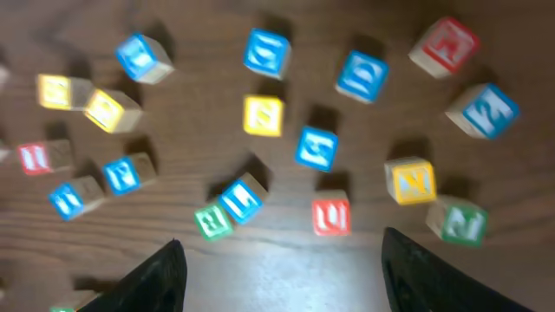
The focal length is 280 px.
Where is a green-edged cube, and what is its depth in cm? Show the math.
Location: (212, 221)
Endpoints: (205, 207), (220, 237)
Apparent size = √((220 − 205)² + (237 − 207)²) = 34 px
True size ≈ 3.1 cm
Distance = focal length × true size / apparent size = 280 × 3.1 / 34 = 25.5 cm
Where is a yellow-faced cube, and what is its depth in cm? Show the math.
Location: (263, 121)
Endpoints: (261, 135), (264, 96)
Apparent size = √((264 − 261)² + (135 − 96)²) = 39 px
True size ≈ 3.3 cm
Distance = focal length × true size / apparent size = 280 × 3.3 / 39 = 23.7 cm
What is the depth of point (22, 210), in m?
0.324
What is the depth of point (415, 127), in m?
0.247
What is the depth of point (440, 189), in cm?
25.1
